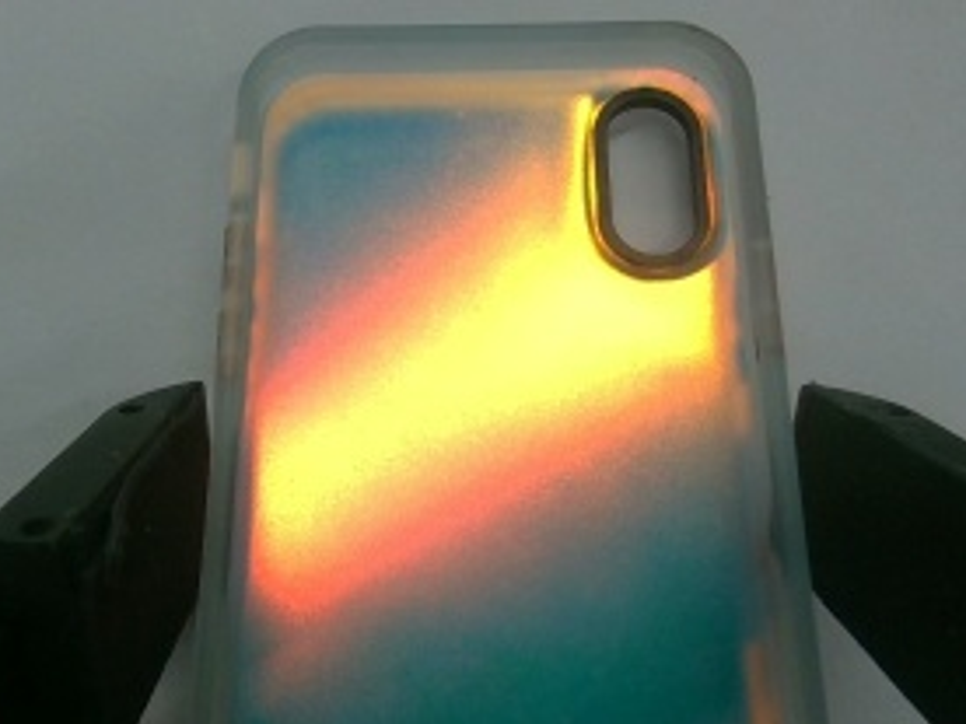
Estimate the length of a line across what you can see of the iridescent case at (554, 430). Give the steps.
Physical size ≈ 6.7 cm
Edges: (215, 430), (789, 430)
Apparent size = 789 − 215 = 574 px
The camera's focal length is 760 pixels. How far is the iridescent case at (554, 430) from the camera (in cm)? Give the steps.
Depth = focal length × physical size / apparent size = 760 × 6.7 / 574 = 8.9 cm
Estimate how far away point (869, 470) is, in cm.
7.6
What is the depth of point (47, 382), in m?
0.109
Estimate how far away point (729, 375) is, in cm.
9.0
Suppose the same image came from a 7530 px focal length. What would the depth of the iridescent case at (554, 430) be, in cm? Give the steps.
Depth = focal length × physical size / apparent size = 7530 × 6.7 / 574 = 87.9 cm
